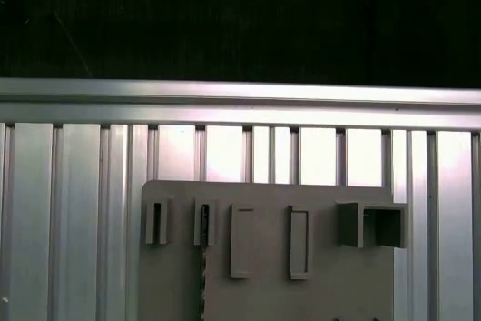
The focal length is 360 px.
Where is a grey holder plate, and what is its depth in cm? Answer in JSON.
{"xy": [300, 263], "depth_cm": 28.2}
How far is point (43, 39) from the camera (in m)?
1.088
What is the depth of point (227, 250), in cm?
29.0
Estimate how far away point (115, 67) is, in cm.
109.1
